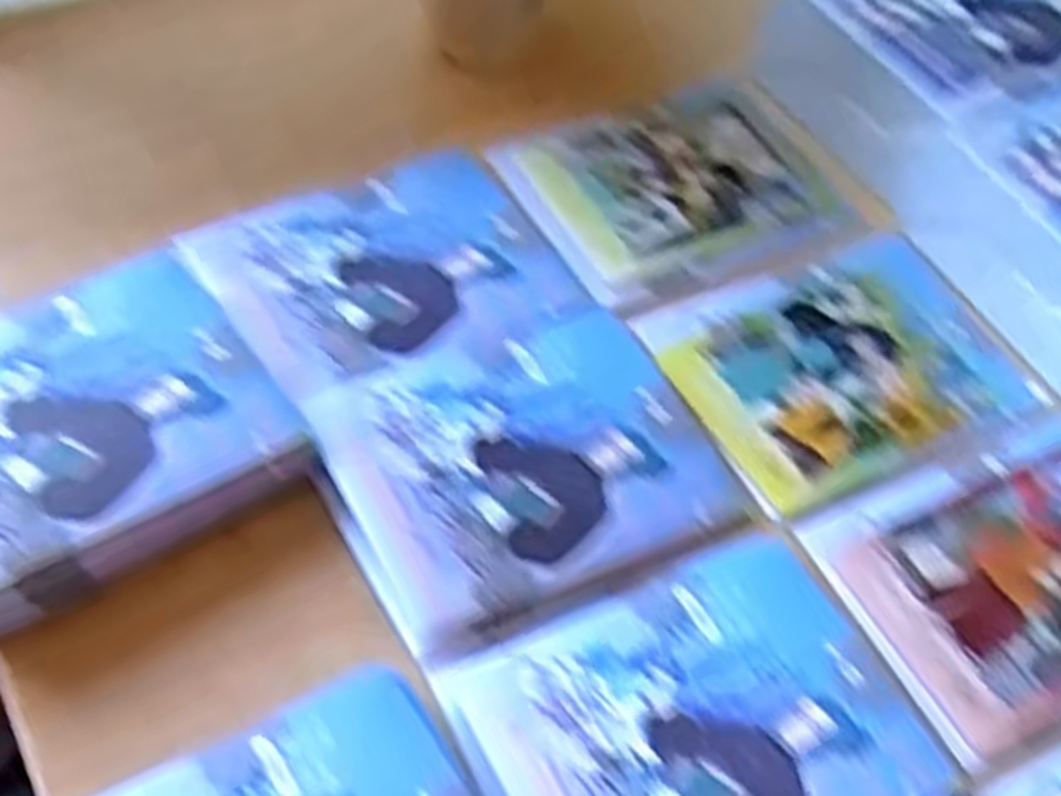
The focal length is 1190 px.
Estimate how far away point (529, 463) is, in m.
0.452
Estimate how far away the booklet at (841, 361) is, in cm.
50.7
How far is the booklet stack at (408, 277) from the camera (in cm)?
51.2
